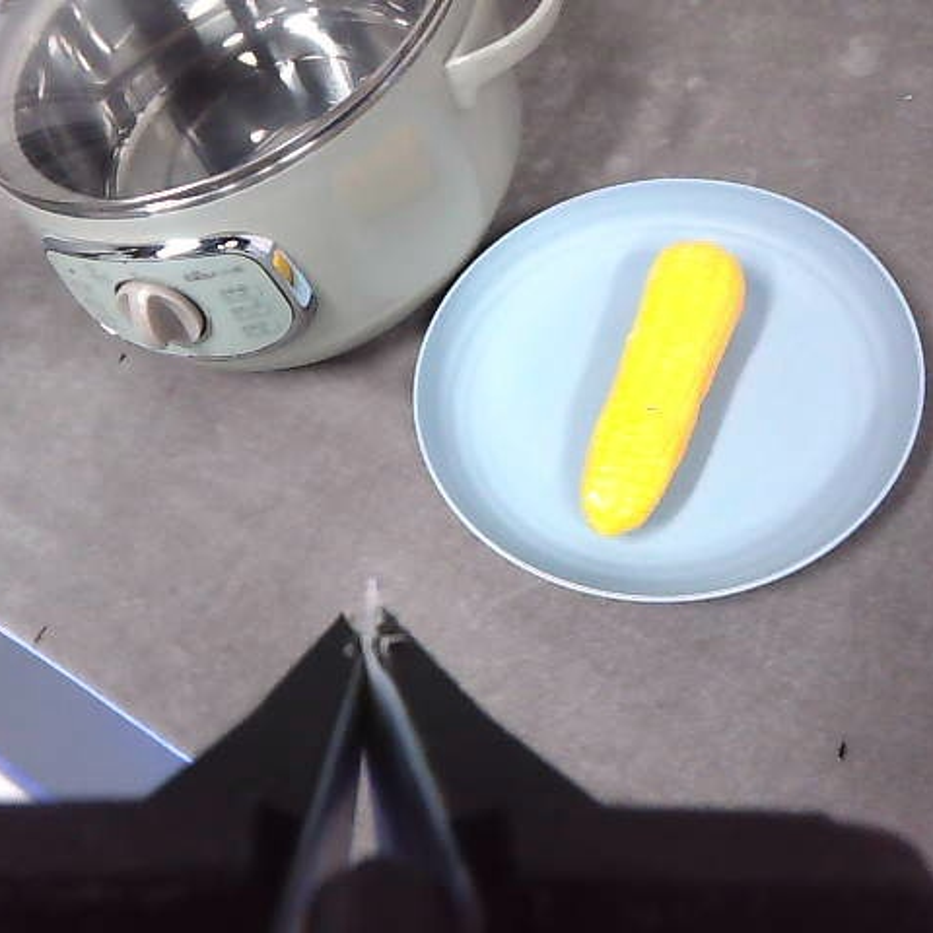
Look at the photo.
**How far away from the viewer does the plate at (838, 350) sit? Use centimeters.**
36.4

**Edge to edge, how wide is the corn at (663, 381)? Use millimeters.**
35

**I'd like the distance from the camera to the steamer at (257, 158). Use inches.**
12.7

